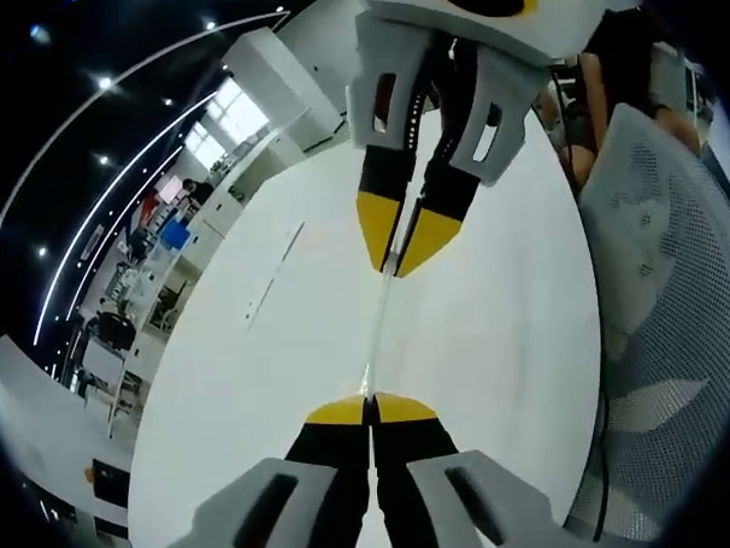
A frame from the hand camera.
[INFO] farther target (the white table at (x=260, y=384), the point at (x=243, y=196)): the point at (x=243, y=196)
[INFO] camera distance difference the point at (x=445, y=334) vs the point at (x=416, y=221): 15 centimetres
[INFO] the point at (x=218, y=86) observed depth: 342 centimetres
